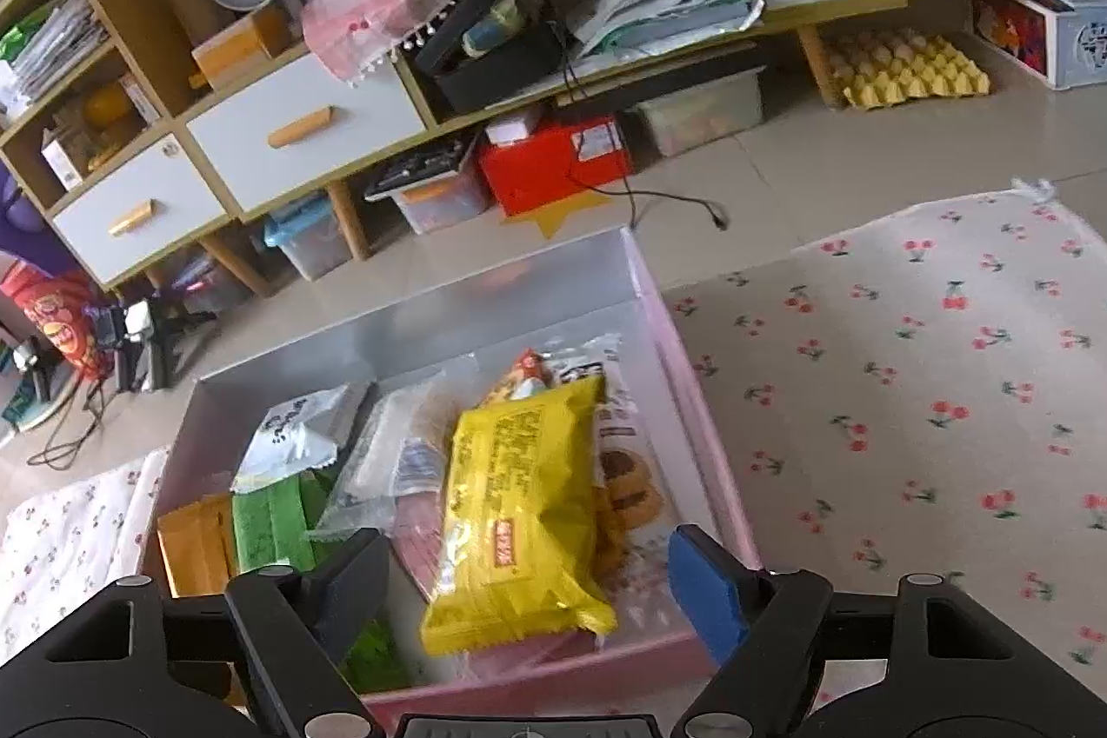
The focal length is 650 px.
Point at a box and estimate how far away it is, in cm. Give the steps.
Location: (559, 162)
Edges: (489, 185), (622, 137)
Apparent size = √((622 - 489)² + (185 - 137)²) = 141 px
True size ≈ 22.6 cm
Depth = focal length · true size / apparent size = 650 · 22.6 / 141 = 104.2 cm
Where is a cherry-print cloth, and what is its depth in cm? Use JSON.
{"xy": [955, 389], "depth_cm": 22.4}
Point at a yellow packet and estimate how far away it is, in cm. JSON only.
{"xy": [516, 578], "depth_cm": 18.2}
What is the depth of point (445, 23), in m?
0.816
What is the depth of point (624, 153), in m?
0.985
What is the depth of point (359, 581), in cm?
11.5
